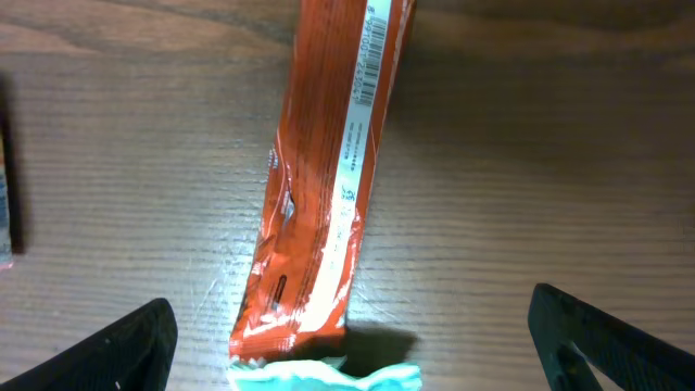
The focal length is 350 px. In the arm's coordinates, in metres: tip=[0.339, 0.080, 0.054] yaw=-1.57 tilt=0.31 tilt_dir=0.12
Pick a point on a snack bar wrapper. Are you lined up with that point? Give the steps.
Snack bar wrapper: pixel (351, 32)
Spot straight below the gripper: (350, 255)
Offset right in the image: about -0.001 m
Offset up in the image: about 0.095 m
Image right, in the arm's axes = (cos(yaw), sin(yaw)) = (cos(-1.57), sin(-1.57)) = (0.001, -1.000)
Image up, in the arm's axes = (-sin(yaw), cos(yaw)) = (1.000, 0.001)
Move = offset right * image right + offset up * image up = -0.001 * (0.001, -1.000) + 0.095 * (1.000, 0.001) = (0.095, 0.001) m
Target = tip + move = (0.339, 0.080) + (0.095, 0.001) = (0.434, 0.081) m
Distance to move = sqrt(0.095^2 + 0.001^2) = 0.095 m
Lined up (within 0.02 m)? 0.095 >= 0.02, so no
